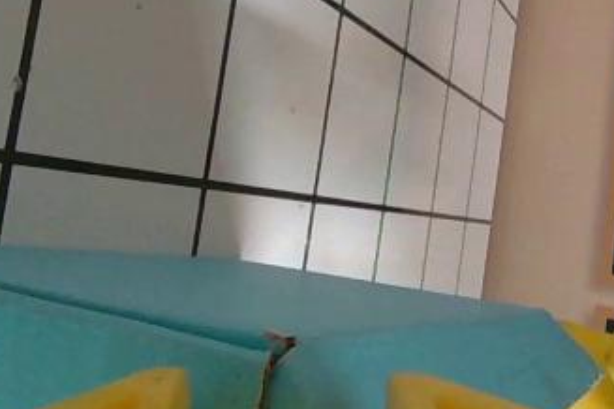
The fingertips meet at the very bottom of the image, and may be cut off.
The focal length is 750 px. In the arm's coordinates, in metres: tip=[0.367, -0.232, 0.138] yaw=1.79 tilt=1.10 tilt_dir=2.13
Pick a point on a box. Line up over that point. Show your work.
Box: pixel (51, 318)
Going straight down, the gripper lands at: (72, 345)
Offset right in the image ≈ -0.003 m
Offset up in the image ≈ 0.005 m
Image right, in the arm's axes = (cos(yaw), sin(yaw)) = (cos(1.79), sin(1.79)) = (-0.217, 0.976)
Image up, in the arm's axes = (-sin(yaw), cos(yaw)) = (-0.976, -0.217)
Move = offset right × image right + offset up × image up = -0.003 × (-0.217, 0.976) + 0.005 × (-0.976, -0.217) = (-0.004, -0.004) m
New position = tip + move = (0.367, -0.232) + (-0.004, -0.004) = (0.363, -0.236) m
Distance to move = √((-0.004)² + (-0.004)²) = 0.006 m
Already lined up (within 0.02 m)? 0.006 < 0.02, so yes
